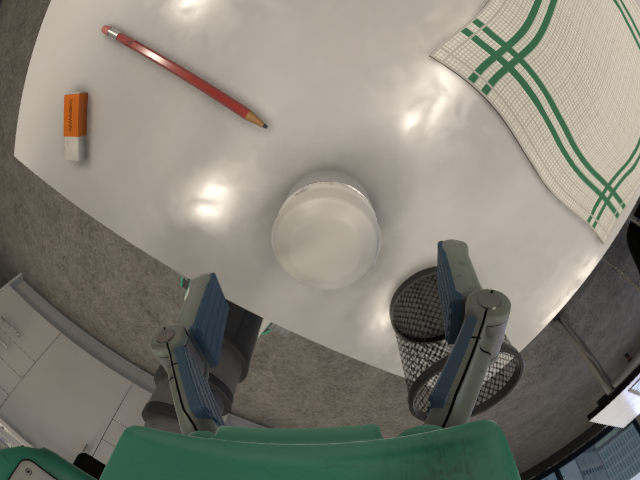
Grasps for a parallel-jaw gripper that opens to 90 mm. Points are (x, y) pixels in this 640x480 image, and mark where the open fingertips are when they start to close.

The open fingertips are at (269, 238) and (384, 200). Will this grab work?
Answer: Yes

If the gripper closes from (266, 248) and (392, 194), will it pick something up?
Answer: Yes

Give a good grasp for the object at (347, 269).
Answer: [[261, 220], [392, 229]]

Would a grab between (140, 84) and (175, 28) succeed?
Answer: Yes

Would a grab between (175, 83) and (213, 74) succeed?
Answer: No

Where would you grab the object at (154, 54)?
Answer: [[161, 88], [183, 43]]

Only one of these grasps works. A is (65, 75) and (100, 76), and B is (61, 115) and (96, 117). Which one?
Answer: B

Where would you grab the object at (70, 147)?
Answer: [[77, 166], [81, 83]]

